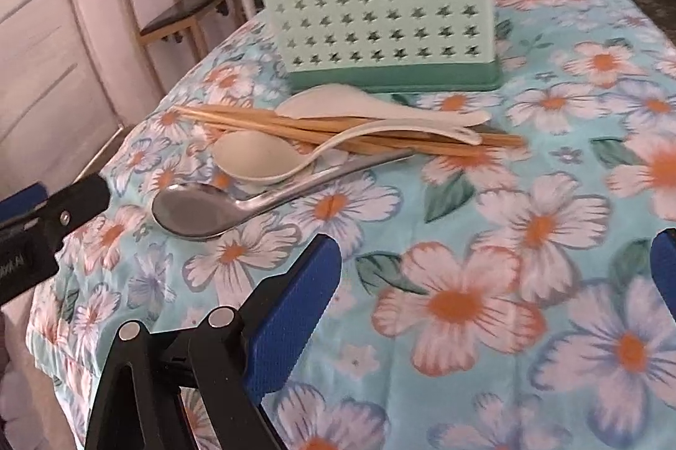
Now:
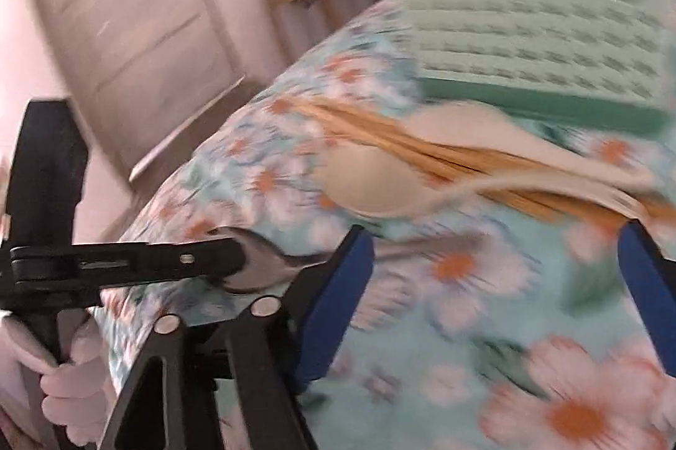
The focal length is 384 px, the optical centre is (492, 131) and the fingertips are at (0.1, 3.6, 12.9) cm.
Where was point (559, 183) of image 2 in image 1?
[406, 126]
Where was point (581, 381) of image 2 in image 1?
[451, 274]
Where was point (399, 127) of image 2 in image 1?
[272, 113]
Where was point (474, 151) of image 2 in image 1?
[336, 119]
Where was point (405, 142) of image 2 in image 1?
[279, 122]
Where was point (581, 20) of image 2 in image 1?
[417, 0]
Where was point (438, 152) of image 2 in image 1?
[306, 125]
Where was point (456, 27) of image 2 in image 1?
[313, 21]
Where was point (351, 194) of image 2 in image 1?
[240, 168]
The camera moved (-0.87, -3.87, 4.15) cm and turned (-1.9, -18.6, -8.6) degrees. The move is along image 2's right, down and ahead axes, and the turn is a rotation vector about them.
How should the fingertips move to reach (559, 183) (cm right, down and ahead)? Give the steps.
In image 1: (406, 126)
Lens distortion: small
With the camera's turn undone = (406, 126) rotated by (1.9, 18.6, 8.6) degrees = (534, 110)
Parallax in y = 110 − 183 = -73 px
Pixels from centre = 110 − 131 = -21 px
Depth = (focal length × move down − pixels from centre × move ahead) / parallax = (384 × (-3.87) − (-21) × 4.15) / (-73) = (-1486.08 − (-87.15)) / (-73) = -1398.93 / (-73) = 19.2 cm
Right of the camera = (x − centre x) × depth / focal length = (559 − 492) × 19.2 / 384 = 3.3 cm
Down from the camera = (y − centre y) × depth / focal length = (183 − 131) × 19.2 / 384 = 2.6 cm
Offset = (right, down, depth) − fingertips = (3.3, 2.6, 19.2) − (0.1, 3.6, 12.9) = (3.2, -1.0, 6.3) cm
Between the fingers? no
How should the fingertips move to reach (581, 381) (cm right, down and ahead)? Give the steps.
In image 1: (451, 274)
Lens distortion: too large to triangulate
Estimated depth ≈ 12.5 cm
Right of the camera ≈ 3.5 cm
Down from the camera ≈ 9.9 cm
Offset = (right, down, depth) − fingertips = (3.5, 9.9, 12.5) − (0.1, 3.6, 12.9) = (3.4, 6.3, -0.4) cm
Between the fingers? no
